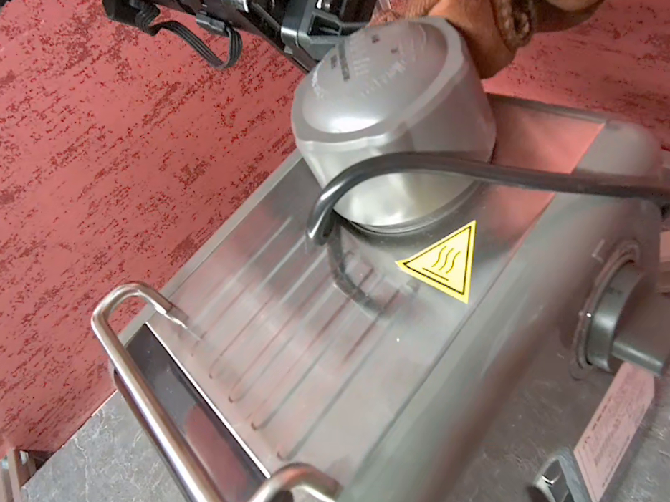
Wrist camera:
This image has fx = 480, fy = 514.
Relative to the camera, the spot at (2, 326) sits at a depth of 0.616 metres.
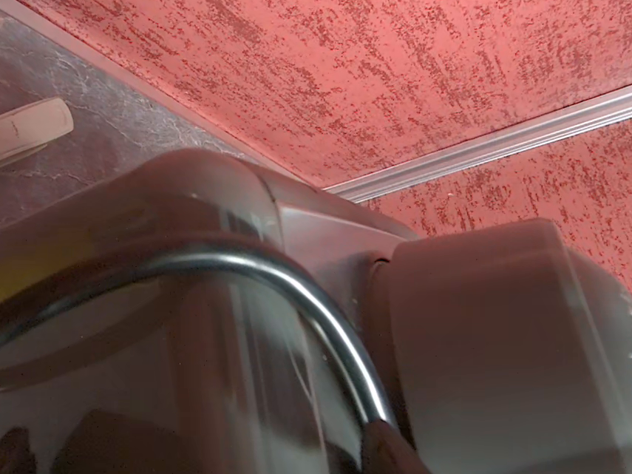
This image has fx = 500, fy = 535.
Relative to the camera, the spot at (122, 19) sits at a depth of 0.444 metres.
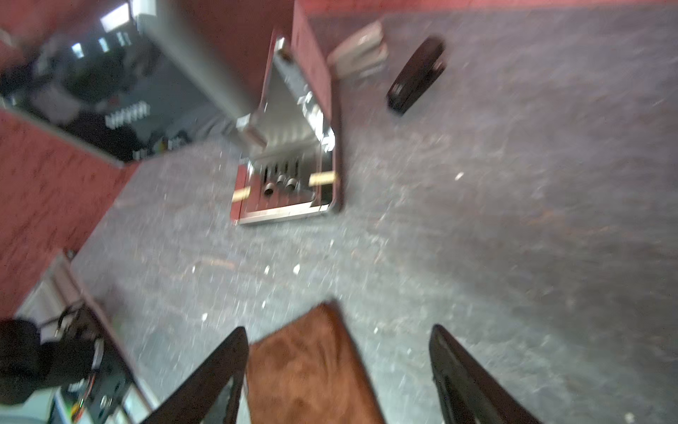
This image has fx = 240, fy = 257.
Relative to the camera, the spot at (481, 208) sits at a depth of 0.279 metres.
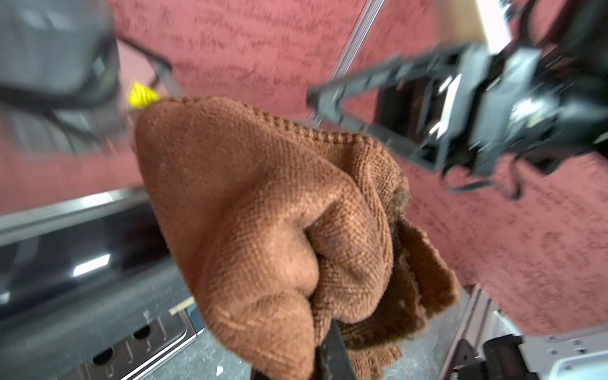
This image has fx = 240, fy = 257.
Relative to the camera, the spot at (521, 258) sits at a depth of 0.603 metres.
